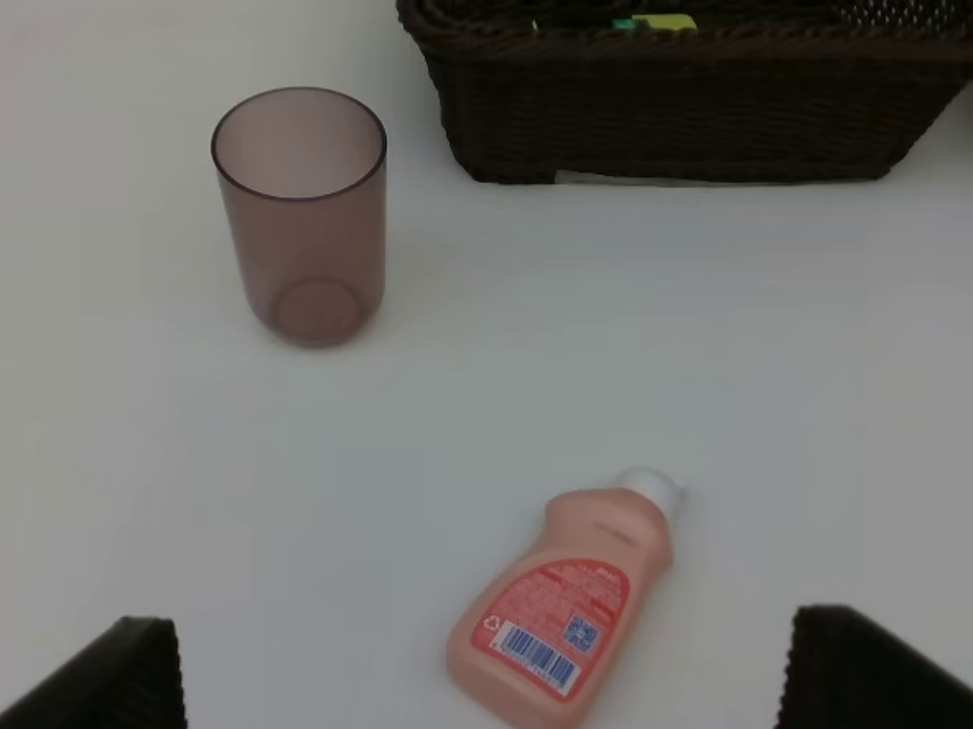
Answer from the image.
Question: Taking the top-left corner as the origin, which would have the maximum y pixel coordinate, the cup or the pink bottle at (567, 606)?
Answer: the pink bottle

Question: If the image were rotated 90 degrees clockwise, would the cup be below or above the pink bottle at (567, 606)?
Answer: above

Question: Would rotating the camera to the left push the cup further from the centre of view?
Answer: no

